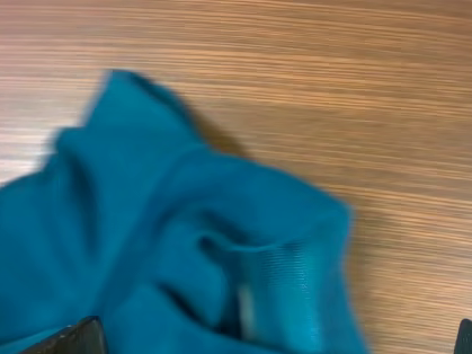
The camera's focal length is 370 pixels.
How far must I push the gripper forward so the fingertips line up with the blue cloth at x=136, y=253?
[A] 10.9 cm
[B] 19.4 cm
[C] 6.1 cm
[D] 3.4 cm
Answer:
[A]
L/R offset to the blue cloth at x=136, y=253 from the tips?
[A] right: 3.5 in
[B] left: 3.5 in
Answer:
[B]
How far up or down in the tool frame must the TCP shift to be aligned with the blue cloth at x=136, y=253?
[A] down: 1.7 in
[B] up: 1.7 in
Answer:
[A]
